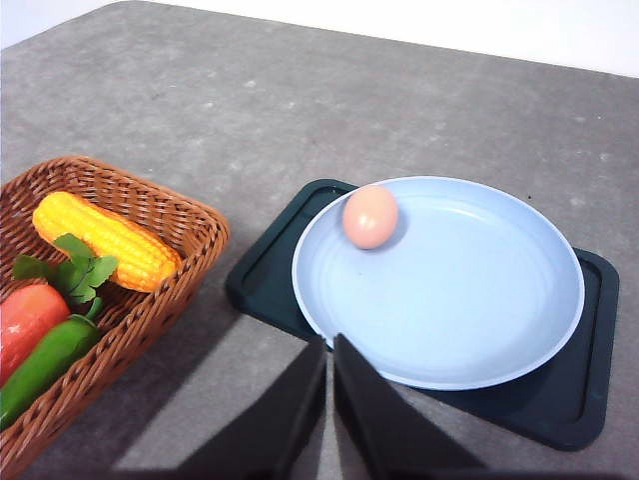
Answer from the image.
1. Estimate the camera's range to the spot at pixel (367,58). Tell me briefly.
Around 63.8 centimetres.
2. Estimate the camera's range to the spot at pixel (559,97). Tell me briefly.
Around 54.3 centimetres.
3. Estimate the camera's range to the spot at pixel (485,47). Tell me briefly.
Around 63.2 centimetres.
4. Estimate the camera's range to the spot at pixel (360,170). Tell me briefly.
Around 45.5 centimetres.
